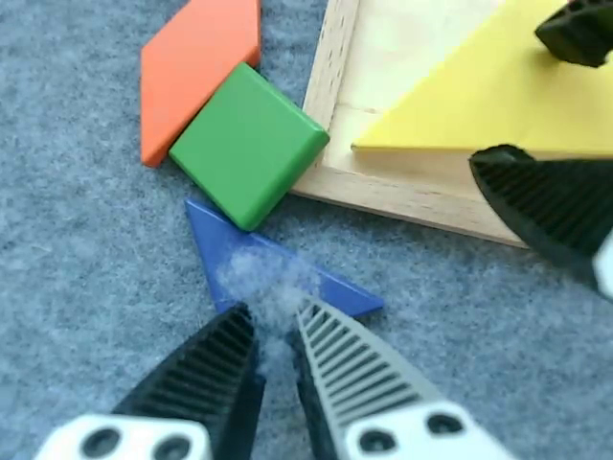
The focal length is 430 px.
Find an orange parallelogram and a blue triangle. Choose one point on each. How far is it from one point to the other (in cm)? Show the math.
Orange parallelogram: pixel (196, 67), depth ≈ 12.7 cm
Blue triangle: pixel (239, 259), depth ≈ 12.3 cm
Offset across the image ≈ 5.7 cm
Depth offset = 12.7 - 12.3 = 0.4 cm
Straight-line distance = √(offset across the image² + depth offset²) = √(5.7² + 0.4²) = 5.7 cm
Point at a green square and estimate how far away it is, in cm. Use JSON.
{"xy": [249, 144], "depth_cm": 11.9}
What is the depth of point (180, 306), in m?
0.13
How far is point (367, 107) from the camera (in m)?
0.13
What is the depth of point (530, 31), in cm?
12.1
